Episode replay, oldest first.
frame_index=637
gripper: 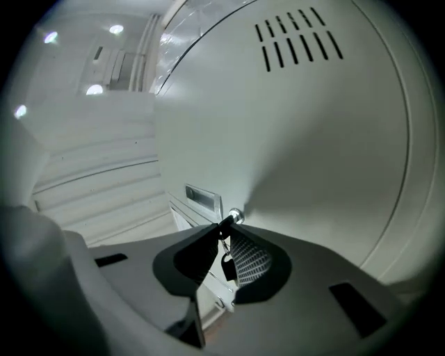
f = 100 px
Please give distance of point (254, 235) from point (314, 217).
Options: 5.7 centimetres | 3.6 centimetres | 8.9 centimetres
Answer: 5.7 centimetres
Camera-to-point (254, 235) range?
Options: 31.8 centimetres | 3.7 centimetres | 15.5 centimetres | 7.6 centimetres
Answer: 7.6 centimetres
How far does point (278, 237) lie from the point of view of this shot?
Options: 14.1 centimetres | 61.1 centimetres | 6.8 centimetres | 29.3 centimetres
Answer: 6.8 centimetres
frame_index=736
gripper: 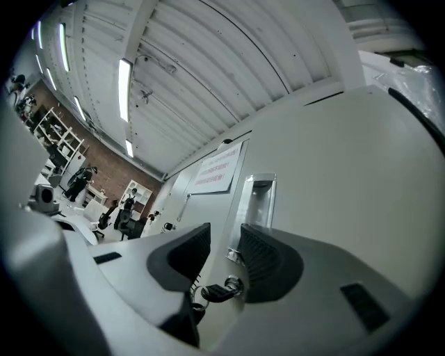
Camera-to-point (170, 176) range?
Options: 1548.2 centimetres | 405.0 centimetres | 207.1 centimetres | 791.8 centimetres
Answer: 405.0 centimetres
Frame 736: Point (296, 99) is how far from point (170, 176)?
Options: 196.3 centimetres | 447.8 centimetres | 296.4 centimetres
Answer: 447.8 centimetres
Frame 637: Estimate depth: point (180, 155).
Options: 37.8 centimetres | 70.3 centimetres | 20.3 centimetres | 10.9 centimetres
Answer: 20.3 centimetres
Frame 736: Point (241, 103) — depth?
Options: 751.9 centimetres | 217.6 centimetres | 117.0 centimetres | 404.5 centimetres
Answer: 117.0 centimetres
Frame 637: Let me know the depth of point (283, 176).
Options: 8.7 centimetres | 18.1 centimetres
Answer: 8.7 centimetres
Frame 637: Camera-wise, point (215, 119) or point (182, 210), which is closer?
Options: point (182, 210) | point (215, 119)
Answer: point (215, 119)
